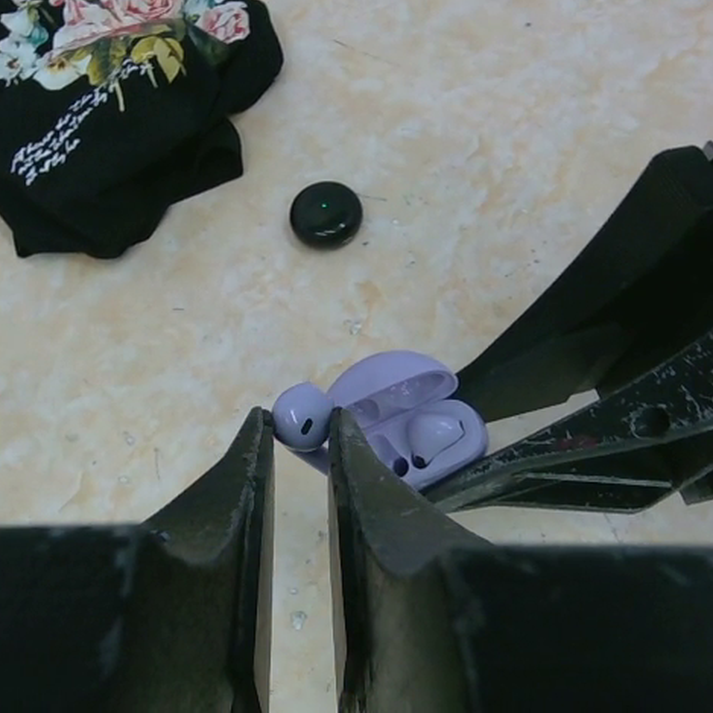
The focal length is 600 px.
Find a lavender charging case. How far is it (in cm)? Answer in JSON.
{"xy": [389, 386], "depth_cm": 18.0}
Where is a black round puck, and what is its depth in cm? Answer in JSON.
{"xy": [326, 212], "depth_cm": 38.6}
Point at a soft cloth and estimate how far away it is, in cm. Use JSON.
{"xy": [88, 98], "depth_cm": 38.7}
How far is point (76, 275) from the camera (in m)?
0.420
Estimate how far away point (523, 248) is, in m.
0.377
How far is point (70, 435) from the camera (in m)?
0.368
